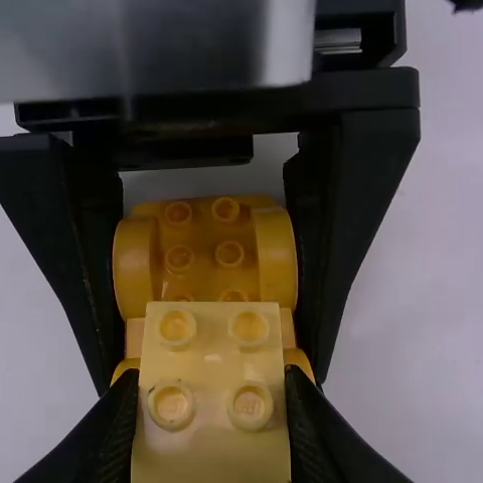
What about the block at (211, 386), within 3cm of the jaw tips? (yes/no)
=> Yes
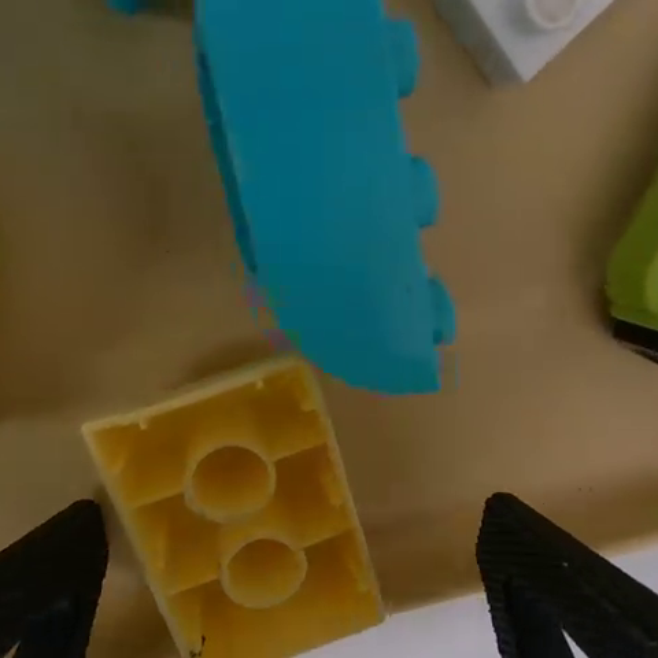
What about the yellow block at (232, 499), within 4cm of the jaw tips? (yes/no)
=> Yes
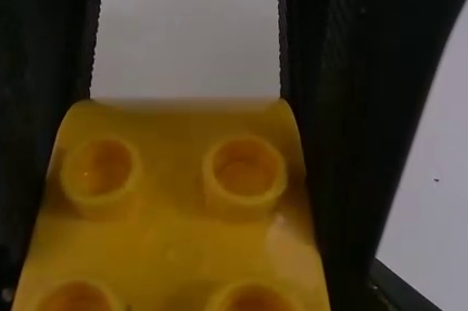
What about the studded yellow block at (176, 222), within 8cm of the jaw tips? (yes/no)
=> Yes
